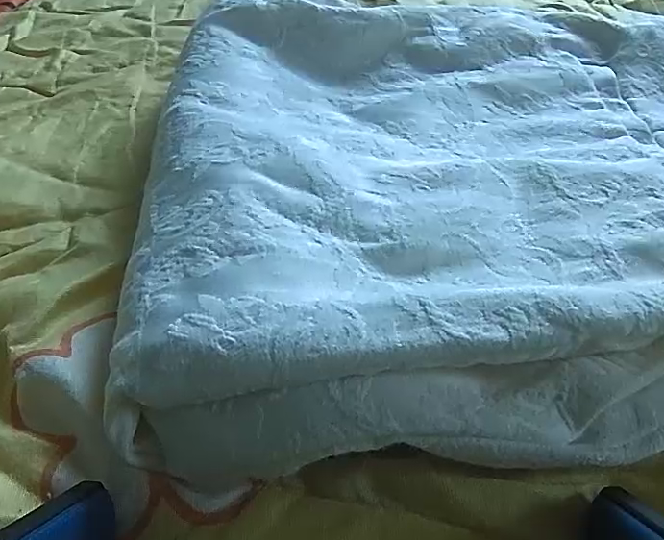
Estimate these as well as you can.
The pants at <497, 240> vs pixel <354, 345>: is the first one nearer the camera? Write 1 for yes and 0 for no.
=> 0
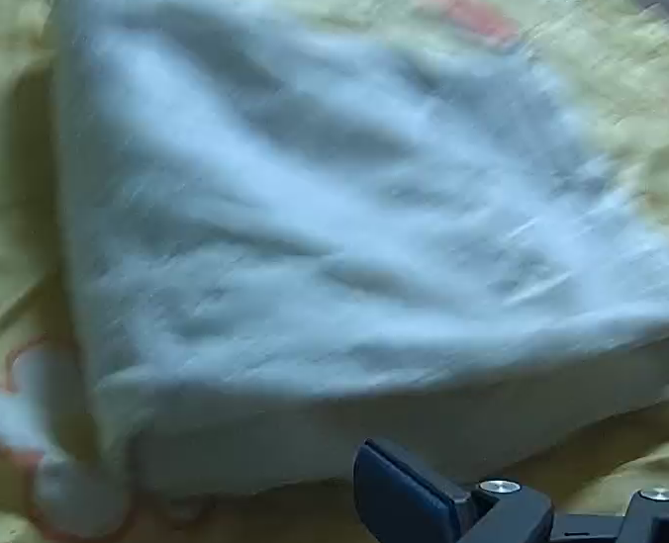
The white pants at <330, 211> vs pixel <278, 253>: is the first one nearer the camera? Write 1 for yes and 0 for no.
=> 0
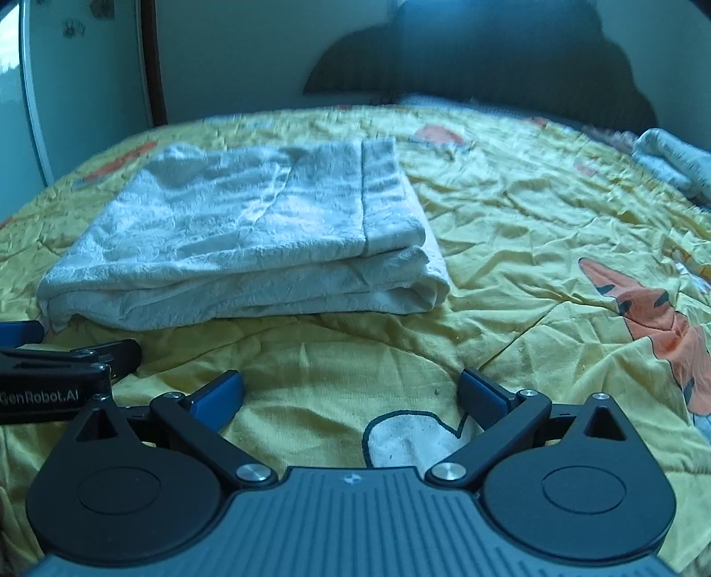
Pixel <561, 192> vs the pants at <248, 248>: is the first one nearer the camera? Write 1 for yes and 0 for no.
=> 0
